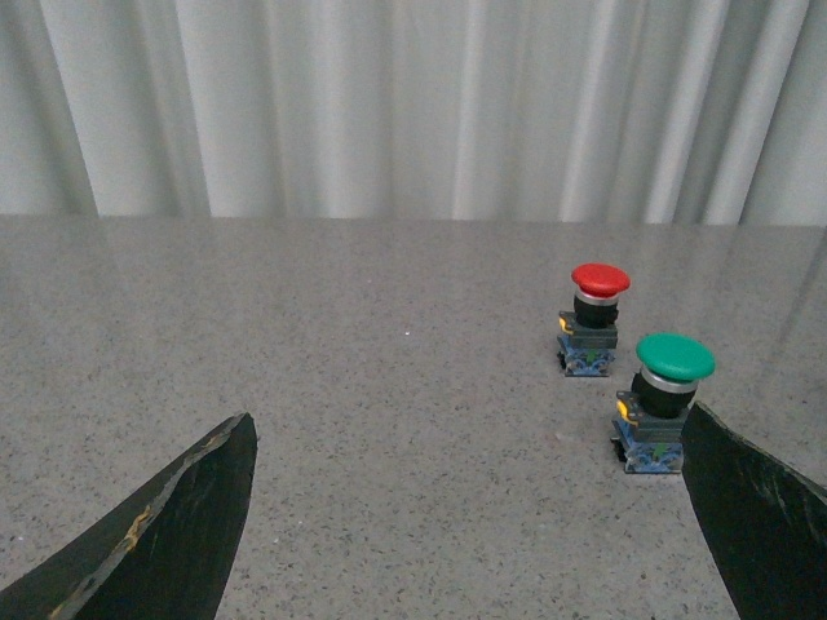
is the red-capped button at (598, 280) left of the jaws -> No.
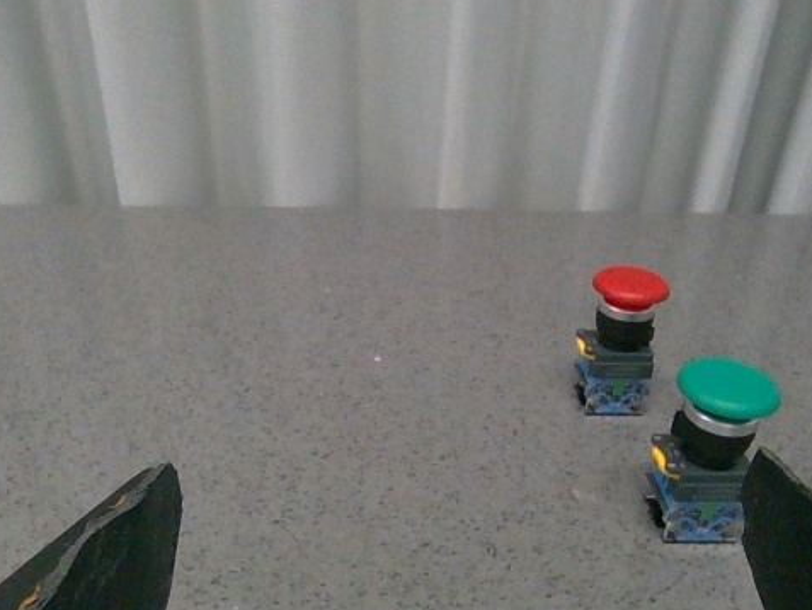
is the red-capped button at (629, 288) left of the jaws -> No.
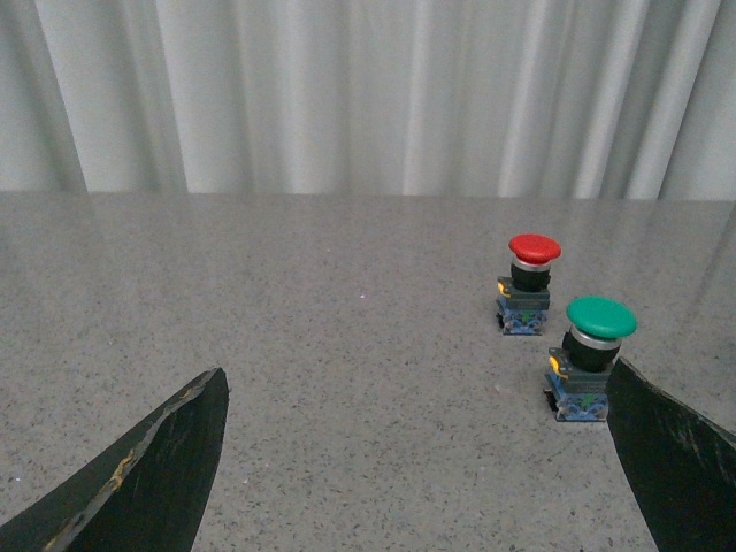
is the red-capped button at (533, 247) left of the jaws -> No.
